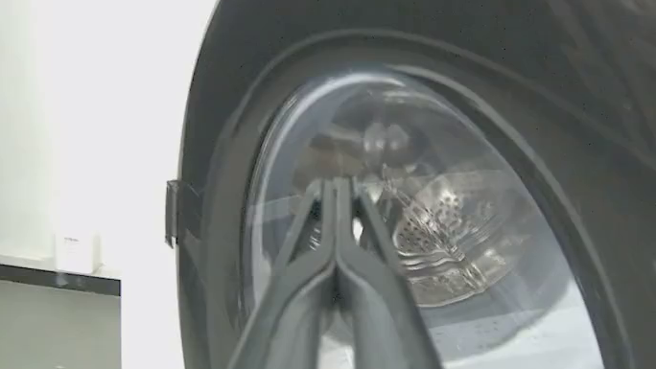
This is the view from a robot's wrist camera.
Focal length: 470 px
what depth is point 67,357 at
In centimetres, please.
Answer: 93.0 cm
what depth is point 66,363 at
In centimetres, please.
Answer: 91.5 cm
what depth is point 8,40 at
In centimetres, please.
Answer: 97.0 cm
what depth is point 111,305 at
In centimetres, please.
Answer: 111.1 cm
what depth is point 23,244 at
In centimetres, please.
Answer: 112.4 cm
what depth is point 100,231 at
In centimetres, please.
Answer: 108.3 cm
